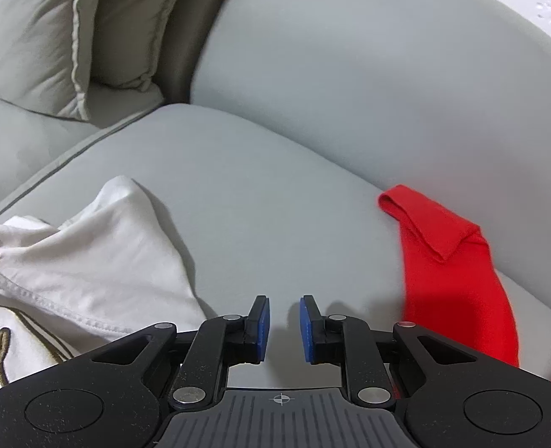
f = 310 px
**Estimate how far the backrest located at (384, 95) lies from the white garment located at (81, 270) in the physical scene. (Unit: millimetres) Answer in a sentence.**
The distance of the white garment located at (81, 270) from the backrest located at (384, 95) is about 319 millimetres.

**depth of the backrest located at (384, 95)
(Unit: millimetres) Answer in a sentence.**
The range from the camera to the backrest located at (384, 95) is 301 millimetres.

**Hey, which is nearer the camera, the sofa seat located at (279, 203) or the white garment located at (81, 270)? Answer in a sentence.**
The nearer to the camera, of the sofa seat located at (279, 203) and the white garment located at (81, 270), is the white garment.

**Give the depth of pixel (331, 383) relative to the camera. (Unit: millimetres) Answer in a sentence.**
The camera is separated from pixel (331, 383) by 183 millimetres.

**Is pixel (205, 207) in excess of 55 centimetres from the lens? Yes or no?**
No.

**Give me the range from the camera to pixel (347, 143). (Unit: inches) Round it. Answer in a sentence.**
From the viewpoint of this photo, pixel (347, 143) is 13 inches away.

